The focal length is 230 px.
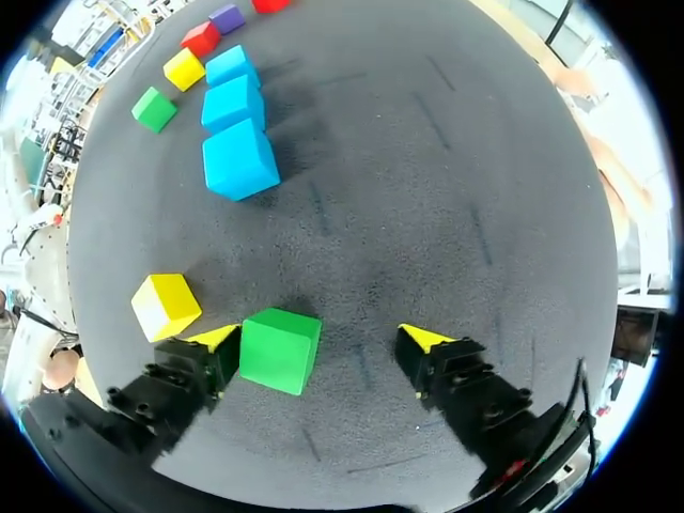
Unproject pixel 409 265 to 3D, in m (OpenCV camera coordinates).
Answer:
(0.041, 0.009, 0.108)

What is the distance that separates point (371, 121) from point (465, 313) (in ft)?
0.40

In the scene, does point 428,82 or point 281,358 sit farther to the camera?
point 428,82

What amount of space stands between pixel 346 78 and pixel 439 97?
6.4 cm

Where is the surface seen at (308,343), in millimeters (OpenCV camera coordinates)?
(-7, 37, 82)

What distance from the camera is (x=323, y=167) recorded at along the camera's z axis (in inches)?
4.62

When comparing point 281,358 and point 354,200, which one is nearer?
point 281,358

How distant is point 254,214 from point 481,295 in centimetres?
13.4

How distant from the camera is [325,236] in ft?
0.38

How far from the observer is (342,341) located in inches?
4.29

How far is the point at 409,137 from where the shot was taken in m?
0.11

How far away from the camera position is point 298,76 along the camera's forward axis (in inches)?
4.93

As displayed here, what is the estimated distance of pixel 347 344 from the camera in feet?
0.36

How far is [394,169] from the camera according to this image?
11.2 centimetres

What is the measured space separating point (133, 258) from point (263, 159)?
0.14 metres

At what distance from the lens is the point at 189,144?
0.13 metres

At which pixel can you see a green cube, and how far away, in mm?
(280, 350), 83 mm
